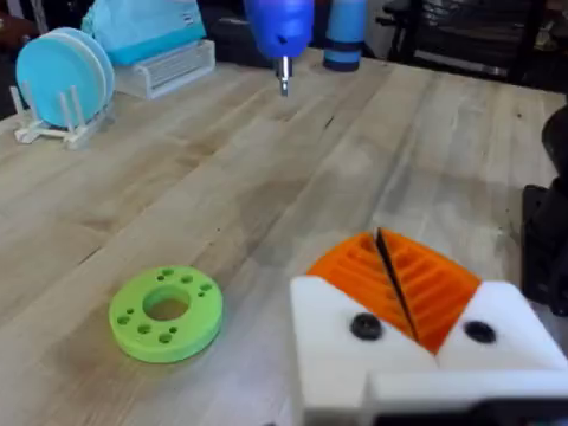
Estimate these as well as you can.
sensor-to-point at (x=224, y=367) distance: 322 mm.
estimated depth of the point at (x=511, y=130): 676 mm.
further back: the point at (x=386, y=193) or the point at (x=342, y=363): The point at (x=386, y=193).
farthest of the point at (x=233, y=212) and the point at (x=174, y=126): The point at (x=174, y=126).
